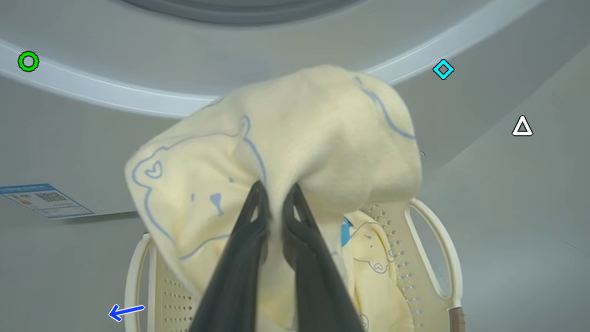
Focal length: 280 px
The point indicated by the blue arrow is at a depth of 339 mm.
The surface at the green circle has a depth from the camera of 164 mm.
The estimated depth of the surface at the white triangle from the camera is 615 mm.
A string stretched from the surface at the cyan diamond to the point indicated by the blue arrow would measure 458 mm.
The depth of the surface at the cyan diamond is 230 mm.
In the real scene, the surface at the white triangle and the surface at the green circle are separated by 808 mm, point to point.
